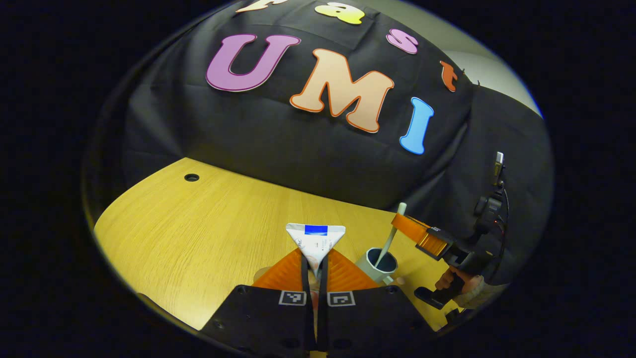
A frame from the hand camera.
Could you figure out which of the white toothpaste tube at 315,240 and the grey-green cup at 381,266 is farther away?
the grey-green cup

depth of the wooden desk at 198,233
248 millimetres

Which object, pixel 342,66 or pixel 360,188, has more distance to the camera?
pixel 360,188

Guess how far pixel 271,212 is from the lens.
436 millimetres

Compute the depth of pixel 231,92 in camera coordinates.
378 millimetres

